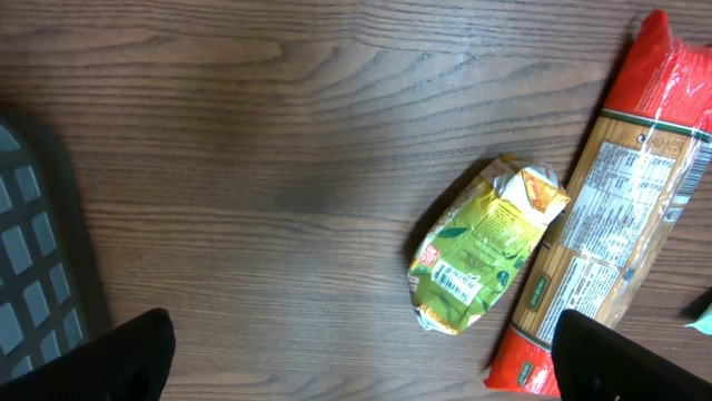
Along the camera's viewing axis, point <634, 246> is 10.0in out.
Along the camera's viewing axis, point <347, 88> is 10.0in out.
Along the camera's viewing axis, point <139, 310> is 12.4in out.
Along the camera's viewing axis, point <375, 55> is 9.8in out.
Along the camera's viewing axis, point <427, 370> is 13.3in out.
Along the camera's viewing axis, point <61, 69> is 9.9in out.
